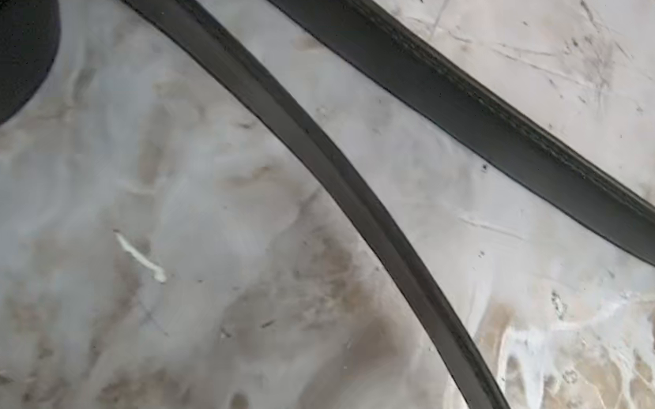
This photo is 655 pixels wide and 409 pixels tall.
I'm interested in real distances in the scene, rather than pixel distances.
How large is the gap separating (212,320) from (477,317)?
87 mm

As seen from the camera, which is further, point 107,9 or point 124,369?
point 107,9

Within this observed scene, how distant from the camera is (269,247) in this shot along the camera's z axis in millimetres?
175

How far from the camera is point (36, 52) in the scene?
0.171 m

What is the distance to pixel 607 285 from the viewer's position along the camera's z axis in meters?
0.193

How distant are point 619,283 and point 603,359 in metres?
0.030

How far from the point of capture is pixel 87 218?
6.64 inches

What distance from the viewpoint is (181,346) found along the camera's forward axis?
0.163 metres

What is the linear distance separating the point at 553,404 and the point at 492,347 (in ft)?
0.100

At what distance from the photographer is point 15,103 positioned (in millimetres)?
171

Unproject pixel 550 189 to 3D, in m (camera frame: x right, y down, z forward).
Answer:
(0.084, -0.005, 0.187)

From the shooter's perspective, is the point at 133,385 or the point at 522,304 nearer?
the point at 133,385

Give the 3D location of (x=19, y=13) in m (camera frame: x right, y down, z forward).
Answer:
(-0.077, -0.046, 0.161)

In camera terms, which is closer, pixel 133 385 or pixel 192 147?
pixel 133 385

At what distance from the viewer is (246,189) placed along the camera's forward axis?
0.179 m

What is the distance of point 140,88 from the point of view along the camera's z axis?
0.181m

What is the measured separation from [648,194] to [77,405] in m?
0.218
